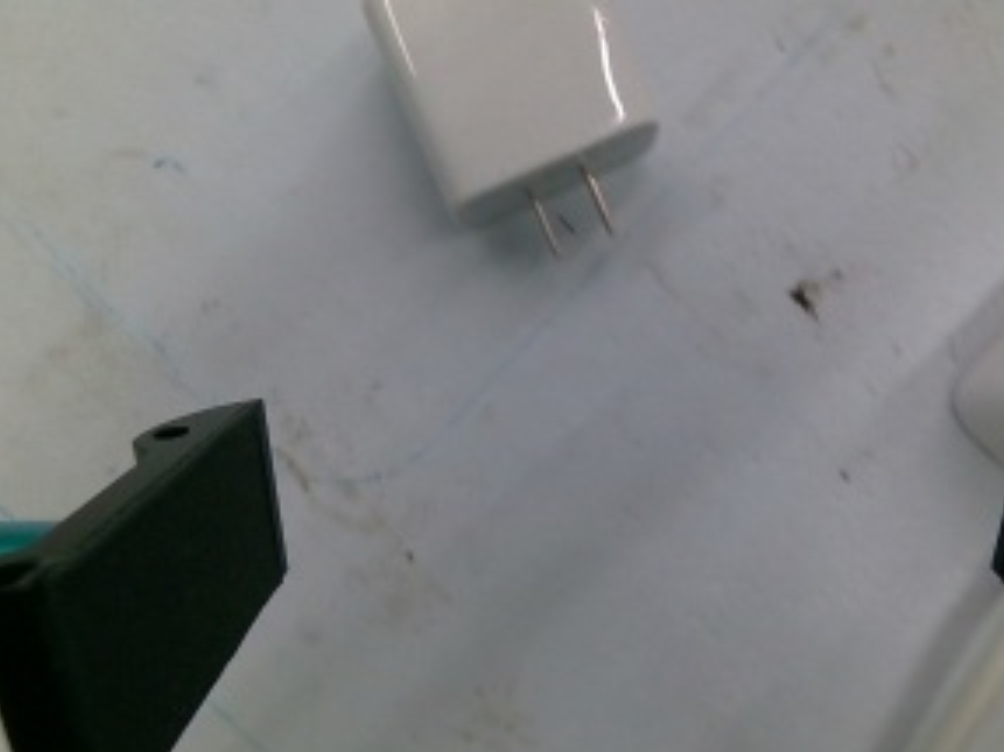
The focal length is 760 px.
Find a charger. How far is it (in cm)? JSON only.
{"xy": [522, 89], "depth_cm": 14.8}
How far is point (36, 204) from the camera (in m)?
0.179
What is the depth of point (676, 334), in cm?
17.9
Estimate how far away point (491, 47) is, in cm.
14.8
